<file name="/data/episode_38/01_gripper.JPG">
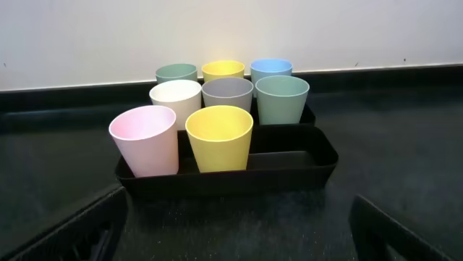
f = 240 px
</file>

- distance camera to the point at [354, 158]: 33 cm.
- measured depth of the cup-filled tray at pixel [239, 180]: 27 cm.
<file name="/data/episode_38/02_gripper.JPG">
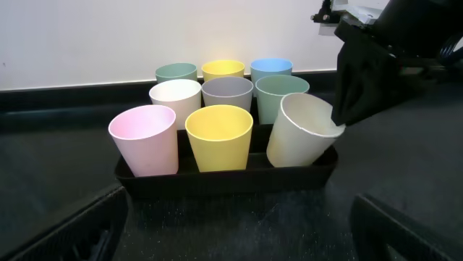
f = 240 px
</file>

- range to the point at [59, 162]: 36 cm.
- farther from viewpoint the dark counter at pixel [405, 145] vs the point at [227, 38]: The point at [227, 38].
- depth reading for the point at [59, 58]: 47 cm.
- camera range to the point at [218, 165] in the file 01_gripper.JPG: 26 cm.
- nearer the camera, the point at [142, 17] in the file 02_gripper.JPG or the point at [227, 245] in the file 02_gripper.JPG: The point at [227, 245] in the file 02_gripper.JPG.
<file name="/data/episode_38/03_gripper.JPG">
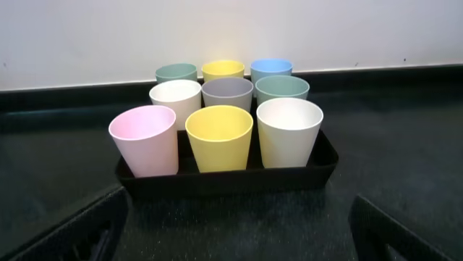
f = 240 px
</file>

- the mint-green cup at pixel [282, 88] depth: 36 cm.
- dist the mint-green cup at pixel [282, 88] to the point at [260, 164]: 12 cm.
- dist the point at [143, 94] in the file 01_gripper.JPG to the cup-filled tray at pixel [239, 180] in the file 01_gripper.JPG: 33 cm.
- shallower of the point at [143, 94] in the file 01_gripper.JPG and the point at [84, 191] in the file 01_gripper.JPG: The point at [84, 191] in the file 01_gripper.JPG.
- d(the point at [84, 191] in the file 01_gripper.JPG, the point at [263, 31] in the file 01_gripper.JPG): 40 cm.
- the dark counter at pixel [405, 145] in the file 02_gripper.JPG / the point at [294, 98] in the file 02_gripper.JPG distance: 21 cm.
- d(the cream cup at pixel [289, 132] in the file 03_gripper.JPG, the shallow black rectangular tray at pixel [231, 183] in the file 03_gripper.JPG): 9 cm.
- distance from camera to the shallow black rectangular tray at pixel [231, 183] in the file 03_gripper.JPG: 27 cm.
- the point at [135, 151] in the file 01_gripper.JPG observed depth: 25 cm.
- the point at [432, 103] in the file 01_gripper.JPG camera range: 45 cm.
